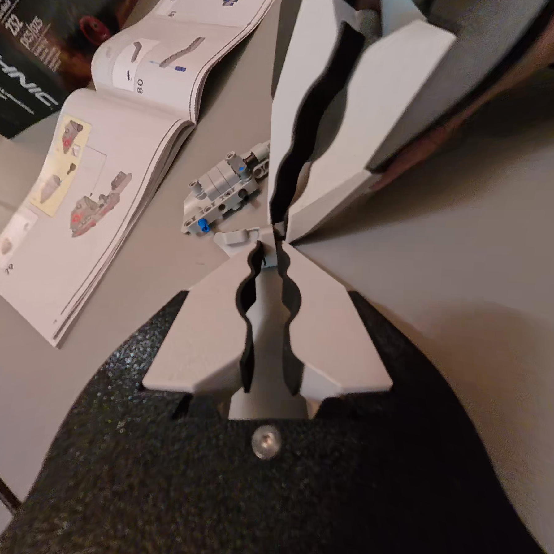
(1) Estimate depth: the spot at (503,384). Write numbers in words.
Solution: One hundred sixteen millimetres
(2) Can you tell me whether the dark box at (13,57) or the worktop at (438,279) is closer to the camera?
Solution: The worktop
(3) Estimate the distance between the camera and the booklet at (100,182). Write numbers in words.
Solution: One hundred ninety-five millimetres
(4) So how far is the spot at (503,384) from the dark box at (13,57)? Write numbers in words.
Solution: Three hundred ninety-eight millimetres
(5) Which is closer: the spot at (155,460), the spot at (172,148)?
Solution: The spot at (155,460)
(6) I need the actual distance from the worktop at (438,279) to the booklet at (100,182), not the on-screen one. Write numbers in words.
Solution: Two hundred forty-seven millimetres
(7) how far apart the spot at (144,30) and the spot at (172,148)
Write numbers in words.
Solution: One hundred forty millimetres
